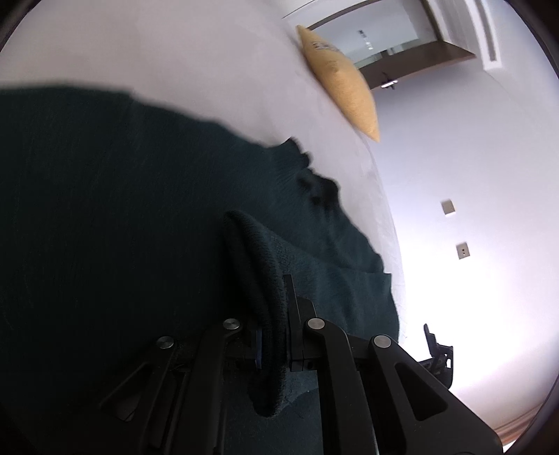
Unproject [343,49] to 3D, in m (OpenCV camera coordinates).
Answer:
(1.103, -2.861, 2.430)

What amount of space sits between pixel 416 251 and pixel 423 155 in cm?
79.7

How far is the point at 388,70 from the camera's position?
5.724ft

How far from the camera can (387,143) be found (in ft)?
5.482

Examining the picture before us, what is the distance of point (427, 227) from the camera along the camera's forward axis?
1.270 metres

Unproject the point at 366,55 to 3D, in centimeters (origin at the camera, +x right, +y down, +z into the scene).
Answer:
(154.1, -290.1, 250.6)

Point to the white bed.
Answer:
(175, 46)

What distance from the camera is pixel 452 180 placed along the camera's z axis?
1.182 meters

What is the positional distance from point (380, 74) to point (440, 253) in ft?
6.796

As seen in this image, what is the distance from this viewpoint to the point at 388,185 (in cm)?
157.1

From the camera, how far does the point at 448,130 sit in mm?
1251

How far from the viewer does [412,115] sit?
5.009 feet

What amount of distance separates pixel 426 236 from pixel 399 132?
1.001 meters

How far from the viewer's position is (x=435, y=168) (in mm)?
1303

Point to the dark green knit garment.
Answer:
(105,210)
